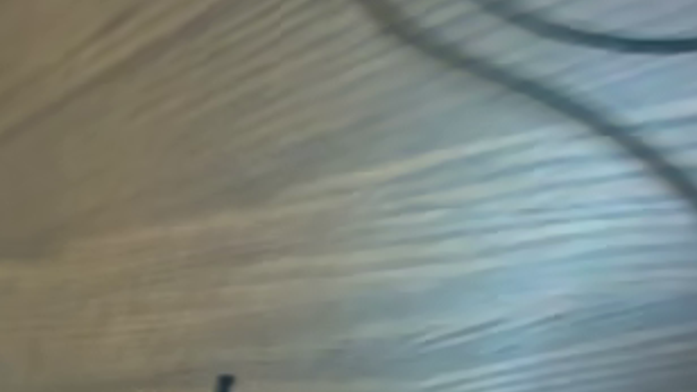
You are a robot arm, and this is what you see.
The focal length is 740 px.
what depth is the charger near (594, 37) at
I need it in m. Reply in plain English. The photo places the charger near (594, 37) at a depth of 0.308 m.
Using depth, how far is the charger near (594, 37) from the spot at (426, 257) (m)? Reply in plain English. Between the charger near (594, 37) and the spot at (426, 257), the distance is 0.109 m.
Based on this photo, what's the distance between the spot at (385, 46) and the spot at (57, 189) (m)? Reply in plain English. The distance from the spot at (385, 46) to the spot at (57, 189) is 0.199 m.
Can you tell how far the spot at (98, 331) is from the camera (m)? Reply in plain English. The spot at (98, 331) appears at a camera distance of 0.379 m.
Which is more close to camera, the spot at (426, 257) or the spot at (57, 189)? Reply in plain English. In this photo, of the spot at (426, 257) and the spot at (57, 189), the one closer to the camera is the spot at (426, 257).
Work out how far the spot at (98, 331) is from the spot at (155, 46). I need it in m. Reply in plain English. As the crow flies, the spot at (98, 331) to the spot at (155, 46) is 0.156 m.
